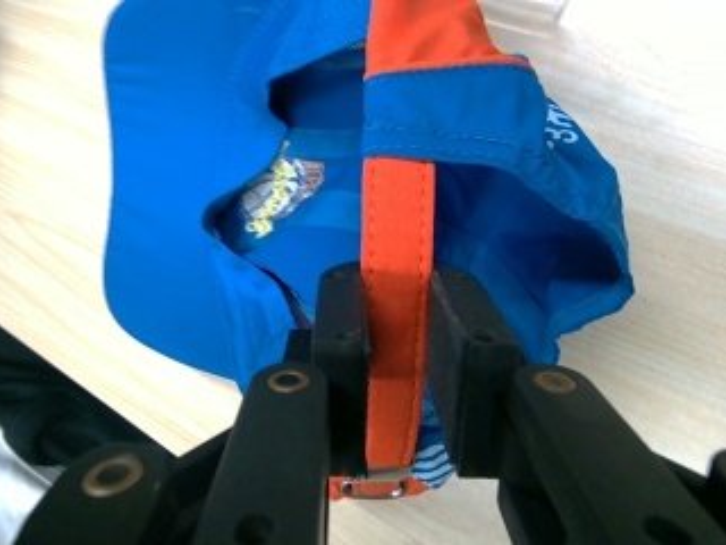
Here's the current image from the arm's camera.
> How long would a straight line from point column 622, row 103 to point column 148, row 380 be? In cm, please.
25.0cm
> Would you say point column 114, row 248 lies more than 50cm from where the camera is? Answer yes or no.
no
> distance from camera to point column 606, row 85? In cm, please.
17.5cm
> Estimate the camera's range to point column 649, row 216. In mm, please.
171mm
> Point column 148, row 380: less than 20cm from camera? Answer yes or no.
no
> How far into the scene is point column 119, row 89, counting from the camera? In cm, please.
23.9cm
